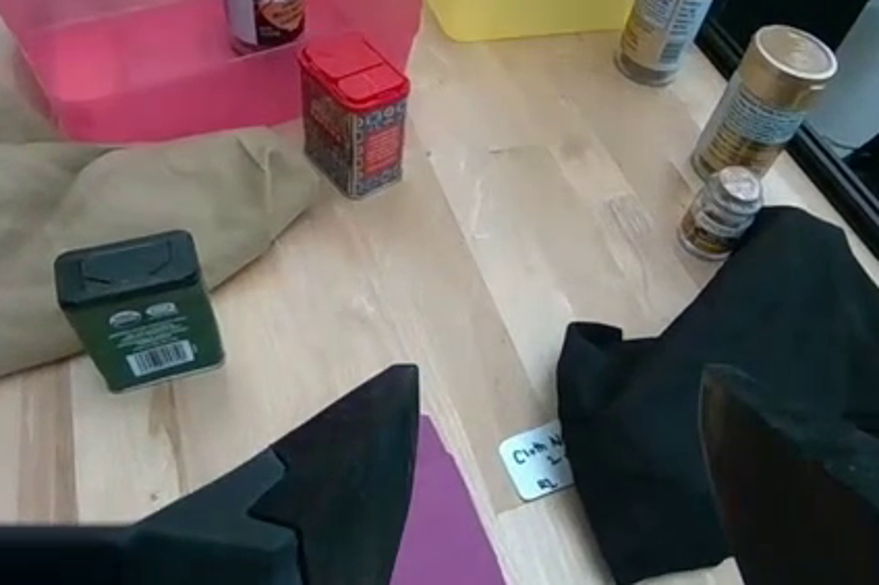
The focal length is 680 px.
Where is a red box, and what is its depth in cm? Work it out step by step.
Position in the image: (355, 86)
Endpoints: (351, 33), (362, 195)
Span in pixels = √((362 - 351)² + (195 - 33)²) = 162 px
Physical span ≈ 10.2 cm
Distance from the camera = focal length × physical span / span in pixels = 680 × 10.2 / 162 = 42.8 cm
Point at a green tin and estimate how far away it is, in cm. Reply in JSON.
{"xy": [133, 299], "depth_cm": 29.7}
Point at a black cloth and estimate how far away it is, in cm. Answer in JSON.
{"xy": [792, 320], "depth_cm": 40.1}
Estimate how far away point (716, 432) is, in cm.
9.6
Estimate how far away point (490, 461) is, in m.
0.360
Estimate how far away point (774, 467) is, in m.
0.081
